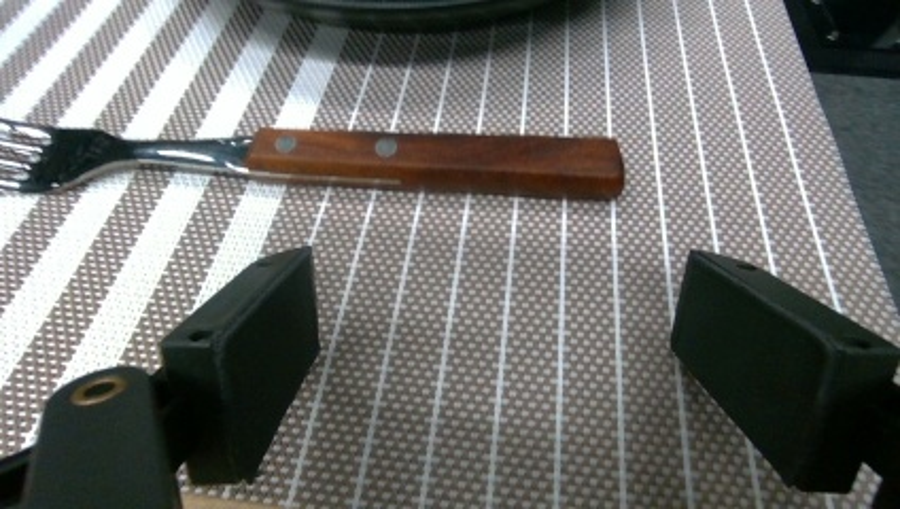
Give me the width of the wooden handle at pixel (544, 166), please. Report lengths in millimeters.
15 mm
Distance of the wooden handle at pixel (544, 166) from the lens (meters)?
0.12 m
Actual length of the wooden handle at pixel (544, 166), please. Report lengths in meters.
0.10 m
